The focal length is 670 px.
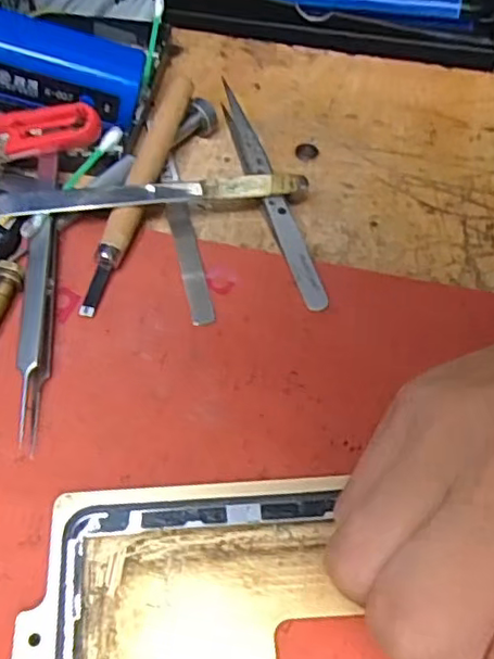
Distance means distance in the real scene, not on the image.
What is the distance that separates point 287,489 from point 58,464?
0.253 feet

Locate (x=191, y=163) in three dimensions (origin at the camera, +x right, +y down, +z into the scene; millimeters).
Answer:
(-26, -78, 315)

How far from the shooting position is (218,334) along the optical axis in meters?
0.255

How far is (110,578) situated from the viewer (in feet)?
0.660

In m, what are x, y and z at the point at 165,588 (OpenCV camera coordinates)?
(-0.025, 0.078, 0.201)

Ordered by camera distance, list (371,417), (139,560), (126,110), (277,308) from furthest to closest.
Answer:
(126,110) → (277,308) → (371,417) → (139,560)

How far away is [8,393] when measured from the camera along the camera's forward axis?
0.776ft

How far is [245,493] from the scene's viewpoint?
0.213m

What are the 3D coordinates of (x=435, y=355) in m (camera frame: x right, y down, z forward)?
(0.069, 0.009, 0.253)

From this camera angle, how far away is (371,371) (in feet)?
0.812

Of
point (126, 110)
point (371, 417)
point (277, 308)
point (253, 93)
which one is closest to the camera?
point (371, 417)

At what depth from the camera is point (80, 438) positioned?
0.753 feet

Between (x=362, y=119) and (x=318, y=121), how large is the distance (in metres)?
0.021

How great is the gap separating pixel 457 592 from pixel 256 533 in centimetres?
7.7

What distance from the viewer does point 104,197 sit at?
0.893ft

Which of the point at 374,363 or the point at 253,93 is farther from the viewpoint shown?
the point at 253,93

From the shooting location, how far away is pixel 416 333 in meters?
0.258

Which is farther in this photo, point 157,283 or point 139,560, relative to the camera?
point 157,283

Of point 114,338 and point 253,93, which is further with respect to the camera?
point 253,93

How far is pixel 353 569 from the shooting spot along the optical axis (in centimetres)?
16.5

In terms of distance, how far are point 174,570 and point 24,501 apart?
55mm

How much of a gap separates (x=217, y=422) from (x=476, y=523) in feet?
0.340
